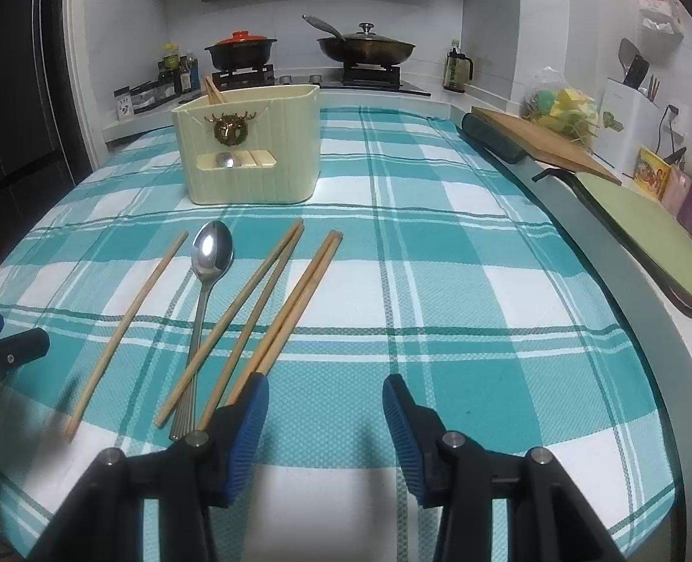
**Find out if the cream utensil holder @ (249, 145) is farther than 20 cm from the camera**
Yes.

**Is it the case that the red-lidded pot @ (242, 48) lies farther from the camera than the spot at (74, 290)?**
Yes.

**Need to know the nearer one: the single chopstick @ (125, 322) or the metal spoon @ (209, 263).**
The single chopstick is nearer.

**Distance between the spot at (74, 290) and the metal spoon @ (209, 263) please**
I get 16.7 cm.

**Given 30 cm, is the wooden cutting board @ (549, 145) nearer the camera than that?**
No.

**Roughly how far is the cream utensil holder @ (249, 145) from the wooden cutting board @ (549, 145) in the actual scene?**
approx 46.5 cm

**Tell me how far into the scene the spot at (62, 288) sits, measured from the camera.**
Around 22.6 cm.

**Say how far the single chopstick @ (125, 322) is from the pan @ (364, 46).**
Straight line: 93.3 cm.

